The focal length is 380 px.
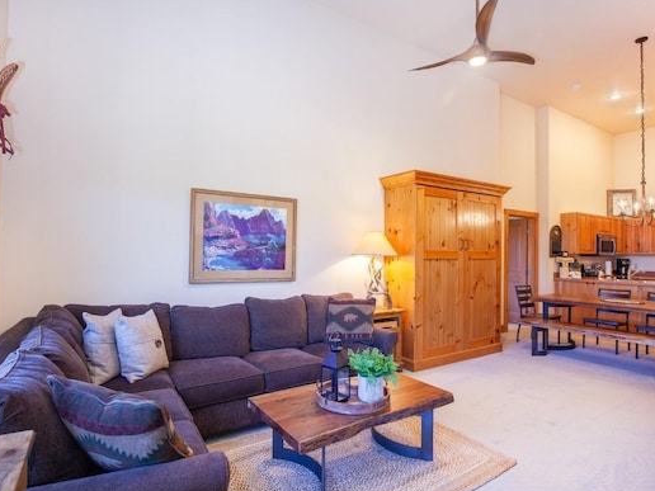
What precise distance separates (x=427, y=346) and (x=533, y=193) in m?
4.38

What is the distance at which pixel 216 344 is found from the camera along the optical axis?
3209mm

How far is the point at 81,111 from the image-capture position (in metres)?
3.14

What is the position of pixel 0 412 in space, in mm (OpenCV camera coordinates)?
(-995, 511, 1162)

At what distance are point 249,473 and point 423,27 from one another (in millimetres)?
5162

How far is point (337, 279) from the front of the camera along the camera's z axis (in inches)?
176

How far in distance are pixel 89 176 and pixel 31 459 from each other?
2497 mm

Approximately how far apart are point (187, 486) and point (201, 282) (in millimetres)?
2502

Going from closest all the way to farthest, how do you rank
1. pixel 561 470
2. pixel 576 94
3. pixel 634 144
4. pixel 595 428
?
pixel 561 470 < pixel 595 428 < pixel 576 94 < pixel 634 144

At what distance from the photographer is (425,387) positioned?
2.54 metres

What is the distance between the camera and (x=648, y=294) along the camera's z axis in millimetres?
5500

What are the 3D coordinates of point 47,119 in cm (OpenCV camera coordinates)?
(-221, -99, 302)

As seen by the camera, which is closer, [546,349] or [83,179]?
[83,179]

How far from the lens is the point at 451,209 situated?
4.70 meters

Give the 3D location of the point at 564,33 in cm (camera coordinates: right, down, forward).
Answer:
(305, -273, 486)

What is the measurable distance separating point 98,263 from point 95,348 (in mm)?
894

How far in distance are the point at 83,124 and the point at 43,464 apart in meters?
2.77

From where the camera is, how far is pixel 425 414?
7.85 feet

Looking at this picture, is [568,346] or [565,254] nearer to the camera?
[568,346]

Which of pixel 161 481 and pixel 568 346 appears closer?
pixel 161 481

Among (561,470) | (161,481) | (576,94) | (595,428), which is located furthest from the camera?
(576,94)

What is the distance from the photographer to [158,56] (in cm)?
348

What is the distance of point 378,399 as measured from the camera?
220cm
